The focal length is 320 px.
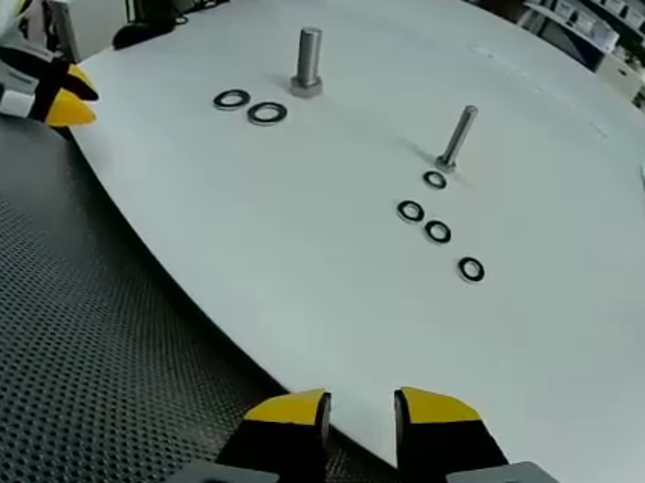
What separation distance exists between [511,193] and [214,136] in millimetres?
260

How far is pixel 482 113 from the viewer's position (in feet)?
1.050

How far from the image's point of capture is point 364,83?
1.060ft

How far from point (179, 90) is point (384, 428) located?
0.350m

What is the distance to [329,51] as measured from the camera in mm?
368

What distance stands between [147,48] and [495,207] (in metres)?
0.508

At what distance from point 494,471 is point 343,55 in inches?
16.75

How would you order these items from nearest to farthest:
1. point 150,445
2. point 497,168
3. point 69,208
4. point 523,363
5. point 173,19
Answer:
point 150,445 < point 523,363 < point 69,208 < point 497,168 < point 173,19

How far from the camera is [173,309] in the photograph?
17.6 cm

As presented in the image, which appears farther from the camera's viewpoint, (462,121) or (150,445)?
(462,121)

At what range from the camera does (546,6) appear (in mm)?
2703

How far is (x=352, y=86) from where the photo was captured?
0.316 meters

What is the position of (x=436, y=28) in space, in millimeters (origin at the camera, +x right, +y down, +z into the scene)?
(214, -422, 506)

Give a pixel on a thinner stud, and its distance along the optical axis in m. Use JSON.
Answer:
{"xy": [454, 136], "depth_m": 0.227}

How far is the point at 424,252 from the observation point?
0.203m

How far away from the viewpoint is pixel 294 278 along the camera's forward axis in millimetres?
186

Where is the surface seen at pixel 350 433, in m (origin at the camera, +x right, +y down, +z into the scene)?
(0.013, 0.094, 0.139)

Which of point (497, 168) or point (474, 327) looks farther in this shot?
point (497, 168)
